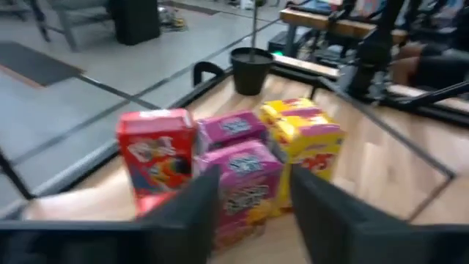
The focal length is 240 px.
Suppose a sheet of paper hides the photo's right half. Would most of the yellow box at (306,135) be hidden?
yes
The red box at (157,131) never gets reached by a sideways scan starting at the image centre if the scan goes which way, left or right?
right
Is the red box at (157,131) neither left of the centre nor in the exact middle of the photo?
no
